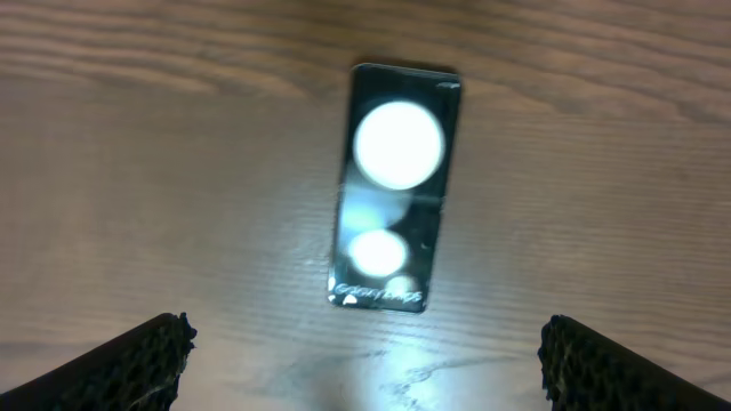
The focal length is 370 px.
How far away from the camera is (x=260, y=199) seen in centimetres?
25.1

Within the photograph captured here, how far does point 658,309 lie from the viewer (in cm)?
27.0

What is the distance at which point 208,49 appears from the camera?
231mm

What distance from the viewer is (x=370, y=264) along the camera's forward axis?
25.4cm

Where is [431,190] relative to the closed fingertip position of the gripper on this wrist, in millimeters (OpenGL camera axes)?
(42, 44, -149)

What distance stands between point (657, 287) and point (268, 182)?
0.939 ft

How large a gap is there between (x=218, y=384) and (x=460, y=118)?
0.265 m

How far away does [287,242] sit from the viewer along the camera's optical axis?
258 mm

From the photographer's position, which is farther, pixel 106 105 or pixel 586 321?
pixel 586 321

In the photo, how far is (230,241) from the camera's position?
0.846 feet

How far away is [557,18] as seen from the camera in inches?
8.93

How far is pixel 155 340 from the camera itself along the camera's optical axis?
84 millimetres

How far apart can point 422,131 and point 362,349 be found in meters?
0.164

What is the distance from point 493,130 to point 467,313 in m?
0.131

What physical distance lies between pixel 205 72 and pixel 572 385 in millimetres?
246

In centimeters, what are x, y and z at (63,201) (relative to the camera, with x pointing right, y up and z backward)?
(-20.9, 0.3, -25.2)

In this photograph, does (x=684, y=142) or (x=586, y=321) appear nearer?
(x=684, y=142)

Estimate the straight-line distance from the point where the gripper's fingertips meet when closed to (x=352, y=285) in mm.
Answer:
165

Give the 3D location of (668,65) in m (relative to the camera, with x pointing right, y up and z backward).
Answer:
(0.191, 0.089, -0.233)

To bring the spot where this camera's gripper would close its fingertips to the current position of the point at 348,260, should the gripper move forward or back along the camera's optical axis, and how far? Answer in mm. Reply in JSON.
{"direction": "forward", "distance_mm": 159}

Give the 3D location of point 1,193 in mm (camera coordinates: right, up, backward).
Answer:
(-250, 9, -250)

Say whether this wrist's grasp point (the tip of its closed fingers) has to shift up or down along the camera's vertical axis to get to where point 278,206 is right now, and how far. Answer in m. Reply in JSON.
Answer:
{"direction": "up", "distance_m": 0.034}

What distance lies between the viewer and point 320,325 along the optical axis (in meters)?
0.272

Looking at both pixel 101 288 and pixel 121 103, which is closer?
pixel 121 103

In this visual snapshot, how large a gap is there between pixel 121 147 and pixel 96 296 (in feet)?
0.369
